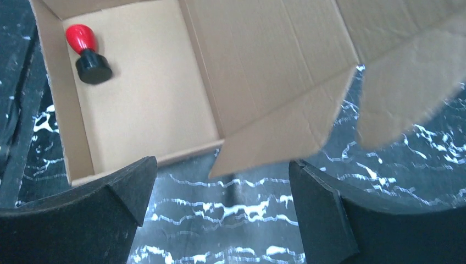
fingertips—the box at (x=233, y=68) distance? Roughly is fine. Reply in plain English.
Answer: The fingertips are 5 in from the box.
